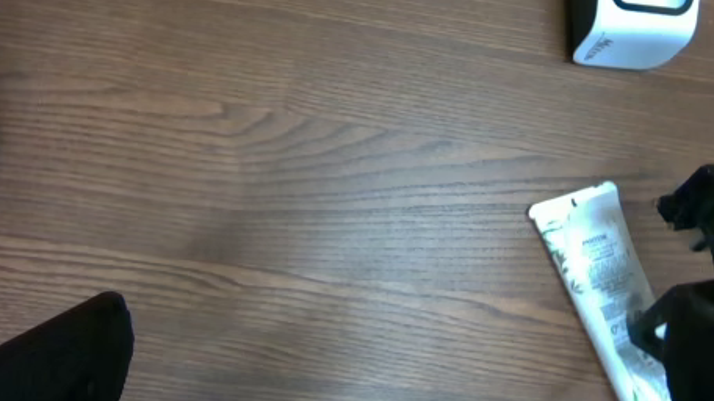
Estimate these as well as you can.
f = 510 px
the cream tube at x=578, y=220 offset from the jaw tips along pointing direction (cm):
27.9
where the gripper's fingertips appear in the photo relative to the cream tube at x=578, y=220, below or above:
below
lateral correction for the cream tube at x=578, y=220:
right
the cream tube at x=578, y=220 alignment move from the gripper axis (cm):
right by 15.5, down by 17.1
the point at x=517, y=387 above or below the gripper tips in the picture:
below
